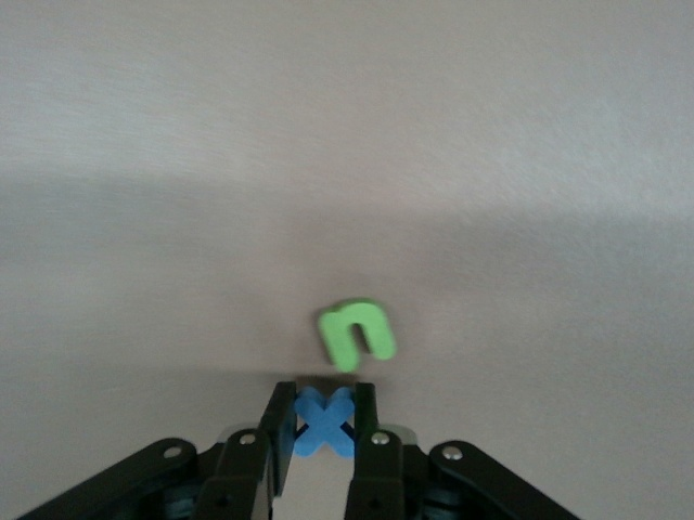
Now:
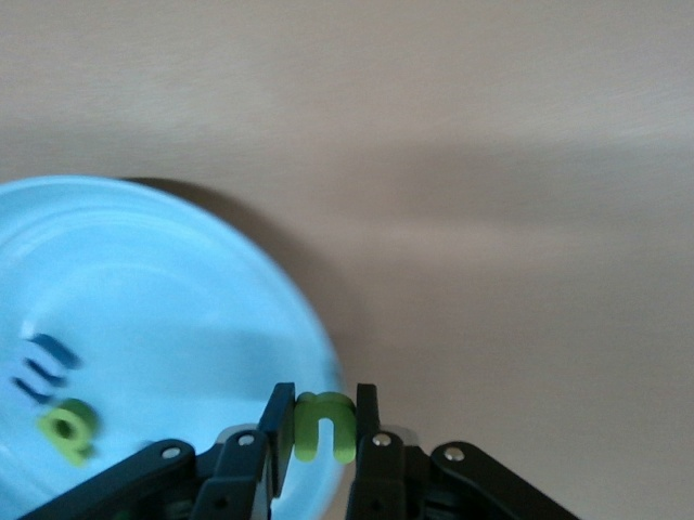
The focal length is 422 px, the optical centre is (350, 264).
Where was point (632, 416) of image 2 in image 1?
[160, 364]
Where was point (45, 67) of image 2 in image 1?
out of view
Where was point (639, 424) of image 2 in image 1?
[169, 375]
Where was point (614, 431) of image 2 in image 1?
[142, 384]
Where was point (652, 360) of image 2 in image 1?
[166, 291]
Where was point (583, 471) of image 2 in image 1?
[119, 438]
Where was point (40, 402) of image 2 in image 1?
out of view
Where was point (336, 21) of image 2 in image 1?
out of view
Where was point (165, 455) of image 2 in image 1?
on the gripper
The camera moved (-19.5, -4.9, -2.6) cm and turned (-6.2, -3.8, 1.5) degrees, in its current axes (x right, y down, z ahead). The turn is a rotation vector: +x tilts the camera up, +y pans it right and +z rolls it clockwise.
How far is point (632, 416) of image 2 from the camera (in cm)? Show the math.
In image 1: (160, 364)
Lens distortion: small
Without the rotation = (160, 364) rotated by (6.2, 3.8, -1.5) degrees = (198, 319)
Parallax in x = 198 - 632 = -434 px
Pixels from centre = 198 - 350 = -152 px
Depth = (focal length * move right - pixels from centre * move ahead) / parallax = (422 * (-19.5) - (-152) * (-2.6)) / (-434) = (-8229 - 395.2) / (-434) = -8624.2 / (-434) = 19.9 cm
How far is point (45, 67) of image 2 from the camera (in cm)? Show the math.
In image 1: out of view, so can't triangulate
Estimated depth ≈ 16.9 cm
